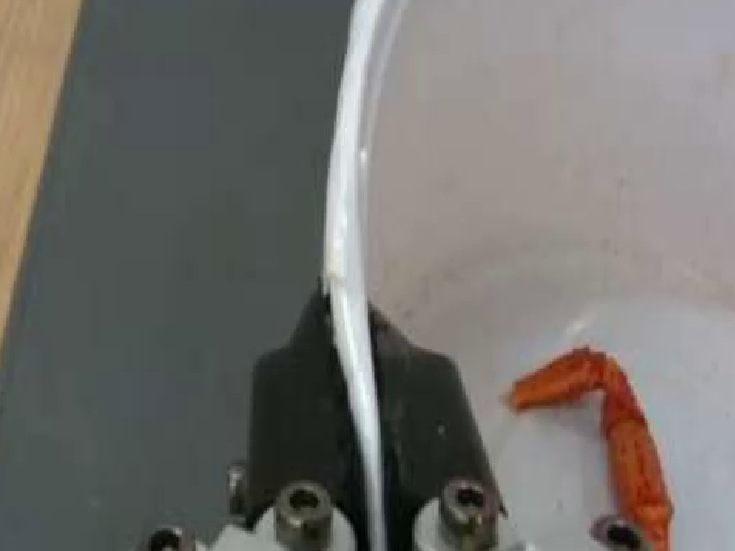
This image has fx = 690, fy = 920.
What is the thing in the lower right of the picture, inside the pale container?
It is a bent, segmented orange object that looks like a piece of crab leg.
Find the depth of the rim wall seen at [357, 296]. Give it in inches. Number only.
4.7
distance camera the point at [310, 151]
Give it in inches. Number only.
9.9
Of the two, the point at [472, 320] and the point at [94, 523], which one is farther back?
point at [472, 320]
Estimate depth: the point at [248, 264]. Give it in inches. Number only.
8.8
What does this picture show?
A dark gripper is closed around the white rim of a pale container that has a bent orange object inside it, with a dark grey surface to the left.
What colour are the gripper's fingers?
Black or very dark grey
